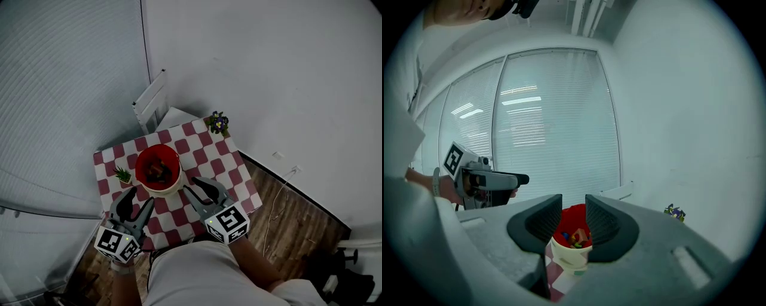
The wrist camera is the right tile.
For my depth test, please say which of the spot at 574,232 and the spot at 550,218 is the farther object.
The spot at 574,232
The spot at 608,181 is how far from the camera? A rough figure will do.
About 74cm
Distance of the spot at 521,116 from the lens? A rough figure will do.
About 64cm
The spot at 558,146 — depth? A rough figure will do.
About 69cm
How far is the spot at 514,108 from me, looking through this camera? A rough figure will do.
About 63cm
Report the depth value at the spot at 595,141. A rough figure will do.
About 73cm
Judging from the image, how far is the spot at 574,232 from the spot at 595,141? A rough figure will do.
About 63cm
